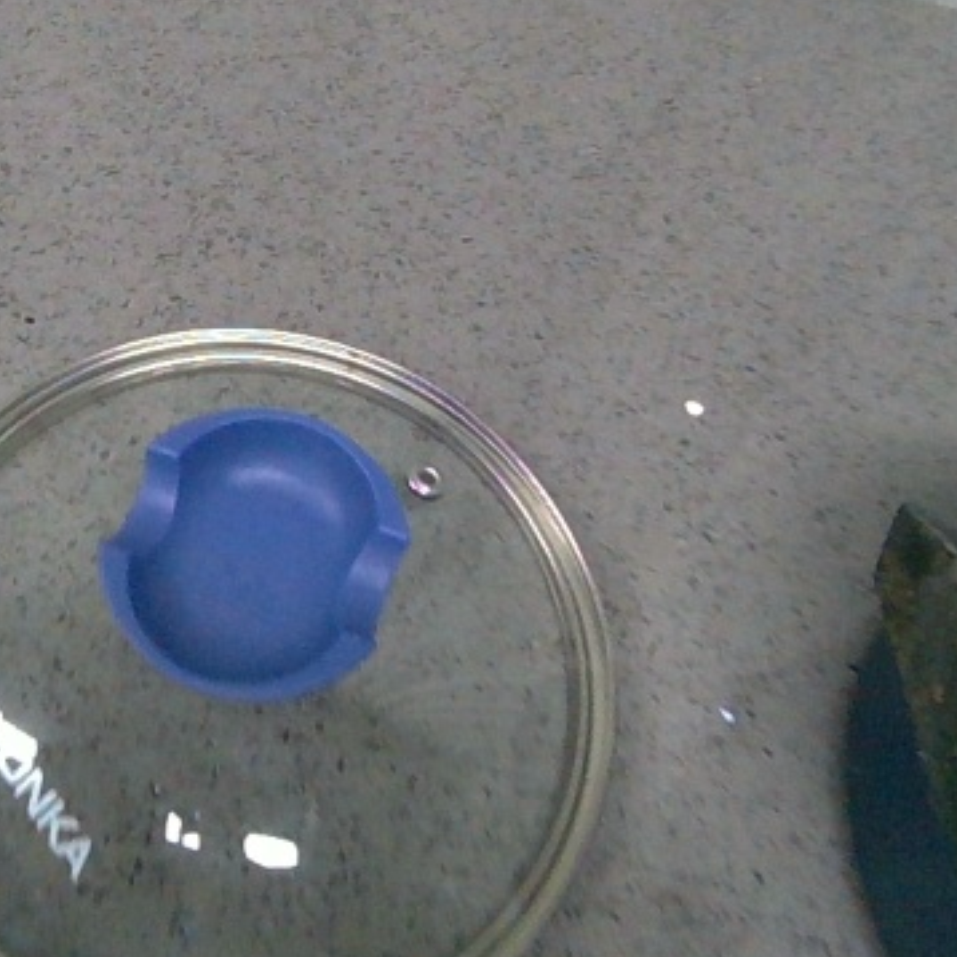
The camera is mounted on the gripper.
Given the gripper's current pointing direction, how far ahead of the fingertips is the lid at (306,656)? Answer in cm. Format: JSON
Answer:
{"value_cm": 6.1}
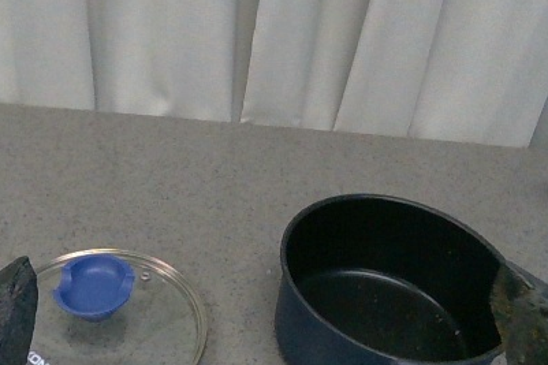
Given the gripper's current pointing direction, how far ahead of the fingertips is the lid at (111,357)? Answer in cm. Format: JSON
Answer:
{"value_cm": 20.9}
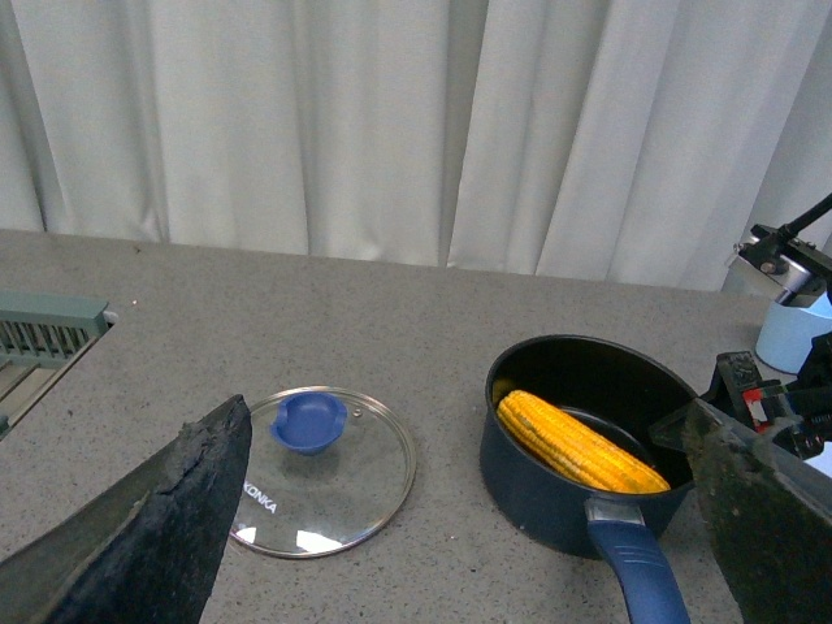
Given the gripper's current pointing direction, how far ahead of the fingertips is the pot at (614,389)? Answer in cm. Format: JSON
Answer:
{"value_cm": 29.2}
